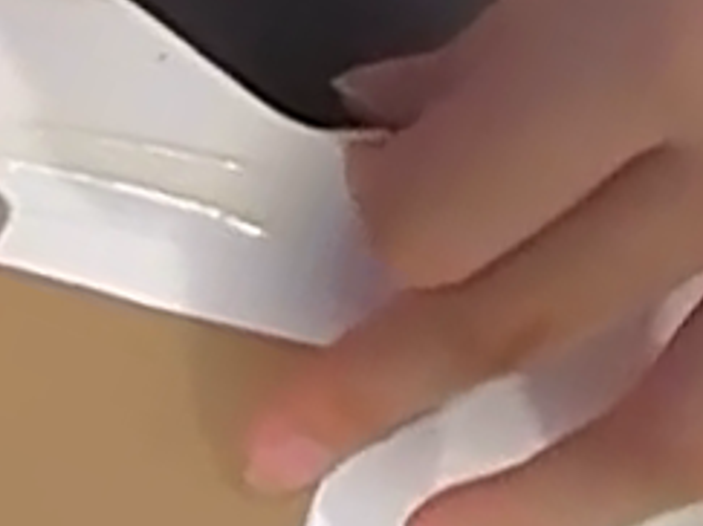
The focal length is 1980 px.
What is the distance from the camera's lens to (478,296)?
24.8cm

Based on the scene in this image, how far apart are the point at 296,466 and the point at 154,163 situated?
0.052m

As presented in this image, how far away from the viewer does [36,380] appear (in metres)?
0.285

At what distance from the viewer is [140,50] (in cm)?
29.6

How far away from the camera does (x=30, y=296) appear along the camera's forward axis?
28.8cm

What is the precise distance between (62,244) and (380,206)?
6.5 cm

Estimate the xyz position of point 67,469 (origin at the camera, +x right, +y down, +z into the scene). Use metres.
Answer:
(-0.041, 0.030, 0.282)

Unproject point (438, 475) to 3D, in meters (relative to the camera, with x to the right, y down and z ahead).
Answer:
(0.012, 0.030, 0.281)

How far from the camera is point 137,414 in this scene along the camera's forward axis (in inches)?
11.19

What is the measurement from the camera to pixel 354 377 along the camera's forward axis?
266 millimetres

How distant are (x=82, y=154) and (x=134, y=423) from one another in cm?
4.1

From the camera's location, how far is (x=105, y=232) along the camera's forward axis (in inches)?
11.39

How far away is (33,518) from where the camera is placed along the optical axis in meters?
0.280

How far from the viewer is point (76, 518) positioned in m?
0.280

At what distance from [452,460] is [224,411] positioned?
0.110ft

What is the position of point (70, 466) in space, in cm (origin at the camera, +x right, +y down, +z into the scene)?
(-4.0, 2.9, 28.2)
